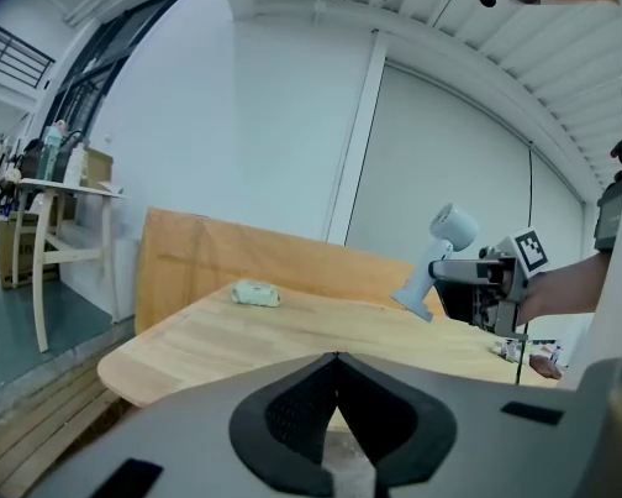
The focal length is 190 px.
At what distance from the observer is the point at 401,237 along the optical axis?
113.3 centimetres

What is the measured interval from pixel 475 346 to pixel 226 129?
1.71 m

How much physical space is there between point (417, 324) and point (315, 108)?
132.2cm

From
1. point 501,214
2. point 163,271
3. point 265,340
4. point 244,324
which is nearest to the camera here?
point 265,340

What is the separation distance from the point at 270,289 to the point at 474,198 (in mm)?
1580

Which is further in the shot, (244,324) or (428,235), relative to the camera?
(428,235)

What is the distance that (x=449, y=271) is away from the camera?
0.645 ft

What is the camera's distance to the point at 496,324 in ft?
0.54

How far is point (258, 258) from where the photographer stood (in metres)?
0.95

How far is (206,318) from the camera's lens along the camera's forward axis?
0.47 meters

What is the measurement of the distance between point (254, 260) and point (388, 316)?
71.7cm

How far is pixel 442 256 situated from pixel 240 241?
3.019 feet

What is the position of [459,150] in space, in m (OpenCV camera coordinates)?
(1.149, -0.817, 1.123)

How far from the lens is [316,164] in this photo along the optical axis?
3.324 feet

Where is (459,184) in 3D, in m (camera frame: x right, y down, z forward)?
(1.105, -0.511, 1.122)

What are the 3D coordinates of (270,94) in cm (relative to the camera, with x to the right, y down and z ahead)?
(-27.1, -96.8, 99.7)

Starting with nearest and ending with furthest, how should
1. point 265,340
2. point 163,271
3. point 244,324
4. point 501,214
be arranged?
point 265,340 < point 244,324 < point 163,271 < point 501,214

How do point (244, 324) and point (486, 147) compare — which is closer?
point (244, 324)

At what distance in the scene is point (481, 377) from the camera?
12.79 inches

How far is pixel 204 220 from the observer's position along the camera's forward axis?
95.1 cm

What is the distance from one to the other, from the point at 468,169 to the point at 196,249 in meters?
1.95

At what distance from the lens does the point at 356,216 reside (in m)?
1.15

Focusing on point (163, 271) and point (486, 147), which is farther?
point (486, 147)
